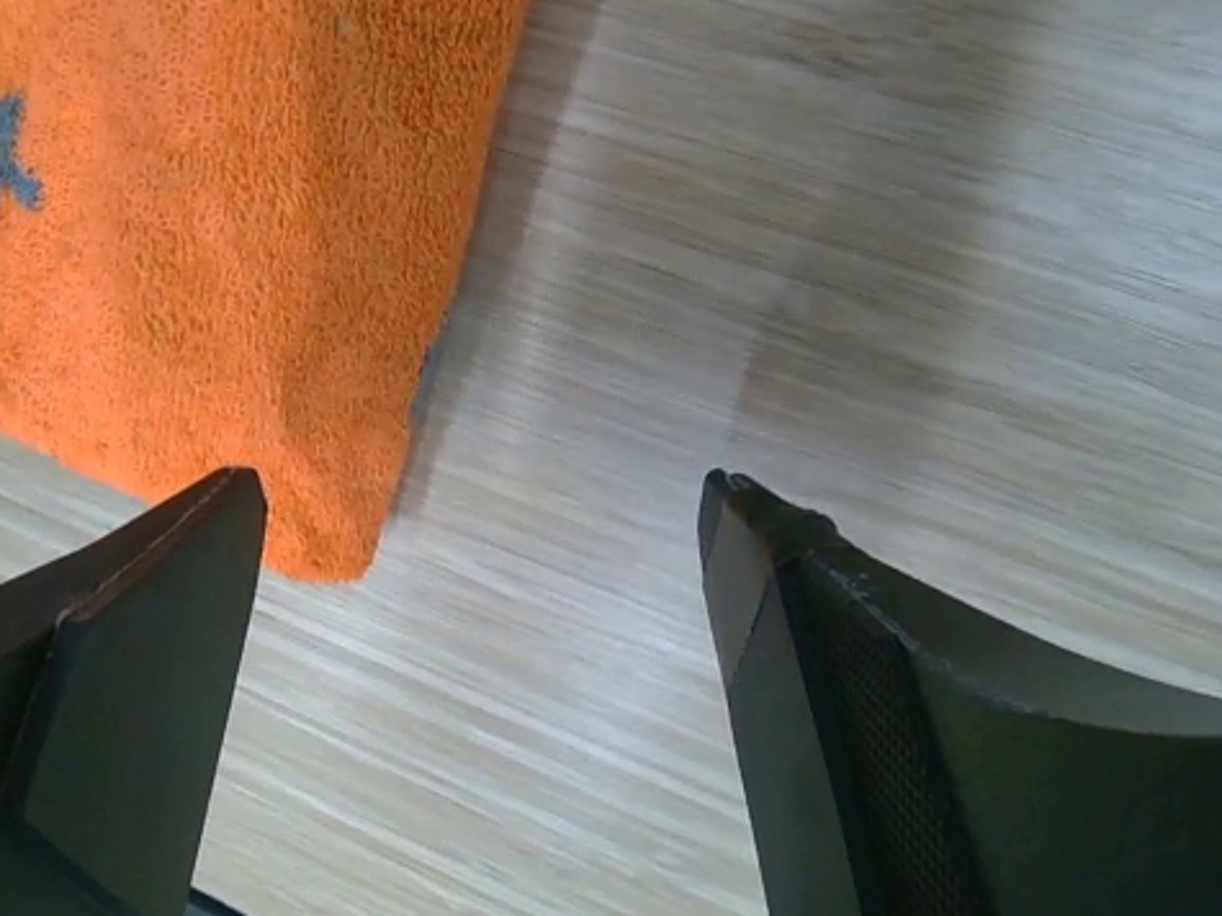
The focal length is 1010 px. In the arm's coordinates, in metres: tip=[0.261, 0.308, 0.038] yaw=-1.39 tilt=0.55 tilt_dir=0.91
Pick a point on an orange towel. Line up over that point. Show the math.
Orange towel: pixel (88, 70)
Spot straight below the gripper: (538, 412)
Offset right in the image ≈ -0.065 m
Offset up in the image ≈ 0.056 m
Image right, in the arm's axes = (cos(yaw), sin(yaw)) = (cos(-1.39), sin(-1.39)) = (0.180, -0.984)
Image up, in the arm's axes = (-sin(yaw), cos(yaw)) = (0.984, 0.180)
Move = offset right × image right + offset up × image up = -0.065 × (0.180, -0.984) + 0.056 × (0.984, 0.180) = (0.043, 0.074) m
Goal = tip + move = (0.261, 0.308) + (0.043, 0.074) = (0.304, 0.382) m
Distance to move = √(0.043² + 0.074²) = 0.086 m
Lined up before the move (within 0.02 m)? 0.086 ≥ 0.02, so no
